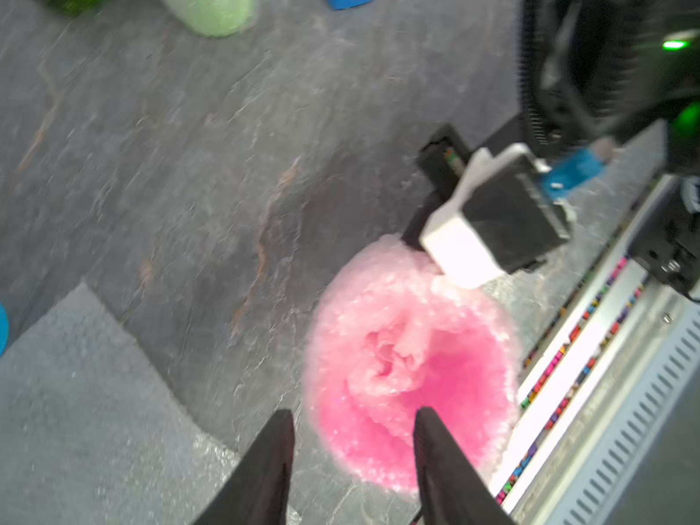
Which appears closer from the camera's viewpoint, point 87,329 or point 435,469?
point 435,469

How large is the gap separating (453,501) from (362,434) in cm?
7.6

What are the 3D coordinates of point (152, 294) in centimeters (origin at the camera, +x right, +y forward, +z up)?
(-19.6, 29.0, -3.0)

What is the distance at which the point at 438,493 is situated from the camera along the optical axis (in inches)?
2.88

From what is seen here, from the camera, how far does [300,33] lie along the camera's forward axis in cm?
31.8

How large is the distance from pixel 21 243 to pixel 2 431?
0.549 ft

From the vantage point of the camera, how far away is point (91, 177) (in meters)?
0.30

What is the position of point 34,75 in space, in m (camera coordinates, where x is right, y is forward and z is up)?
(-0.334, 0.307, 0.186)

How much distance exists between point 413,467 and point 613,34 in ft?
0.56

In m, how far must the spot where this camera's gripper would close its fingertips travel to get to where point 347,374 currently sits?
0.04

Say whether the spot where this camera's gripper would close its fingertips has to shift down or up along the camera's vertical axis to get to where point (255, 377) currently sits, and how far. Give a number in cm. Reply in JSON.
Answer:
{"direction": "down", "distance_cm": 5.4}

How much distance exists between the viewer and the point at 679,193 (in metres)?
0.30

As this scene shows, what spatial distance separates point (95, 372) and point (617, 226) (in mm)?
541

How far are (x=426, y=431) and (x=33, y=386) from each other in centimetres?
38.4

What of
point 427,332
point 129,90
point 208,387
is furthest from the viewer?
point 129,90

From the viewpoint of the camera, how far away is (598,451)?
28.9 cm

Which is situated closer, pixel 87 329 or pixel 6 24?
pixel 87 329

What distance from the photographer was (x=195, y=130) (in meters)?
0.31

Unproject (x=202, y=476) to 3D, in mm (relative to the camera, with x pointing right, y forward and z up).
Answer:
(-138, 276, -187)

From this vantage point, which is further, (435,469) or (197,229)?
(197,229)

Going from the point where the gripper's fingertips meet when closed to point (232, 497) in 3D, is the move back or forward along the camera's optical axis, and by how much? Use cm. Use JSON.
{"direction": "back", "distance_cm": 3.4}

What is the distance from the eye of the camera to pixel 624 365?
0.977 feet

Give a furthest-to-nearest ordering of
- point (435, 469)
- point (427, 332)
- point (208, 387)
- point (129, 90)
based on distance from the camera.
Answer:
point (129, 90) > point (208, 387) > point (427, 332) > point (435, 469)

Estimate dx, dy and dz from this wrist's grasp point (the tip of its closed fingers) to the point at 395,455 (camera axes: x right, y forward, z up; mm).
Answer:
(20, 35, -30)

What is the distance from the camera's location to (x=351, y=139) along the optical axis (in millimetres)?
309

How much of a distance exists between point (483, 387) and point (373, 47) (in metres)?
0.33

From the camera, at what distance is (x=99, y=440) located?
0.28 meters
